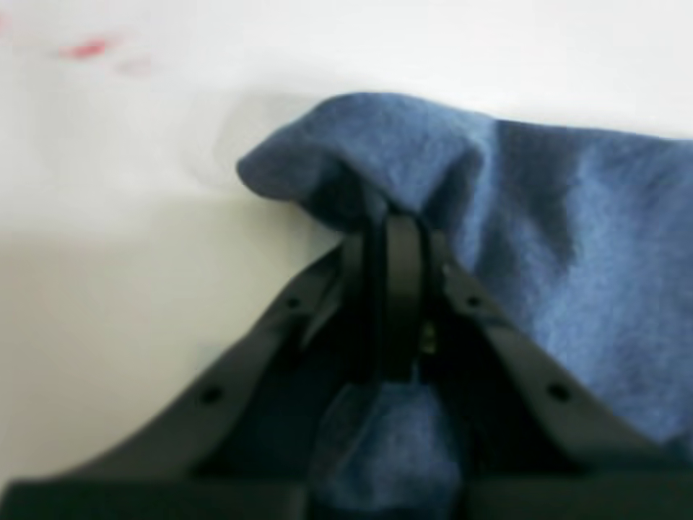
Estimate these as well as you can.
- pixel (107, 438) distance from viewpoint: 12 centimeters
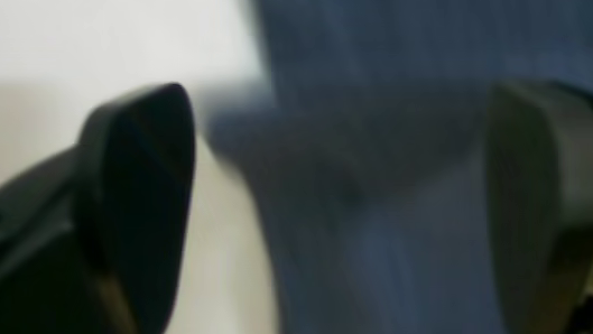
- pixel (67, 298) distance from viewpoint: 8 centimeters
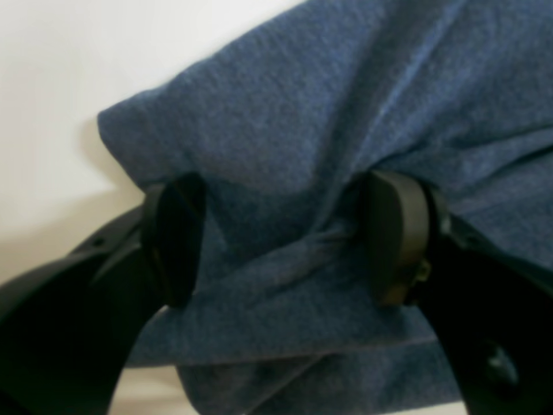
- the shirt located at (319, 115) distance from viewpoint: 10 centimeters
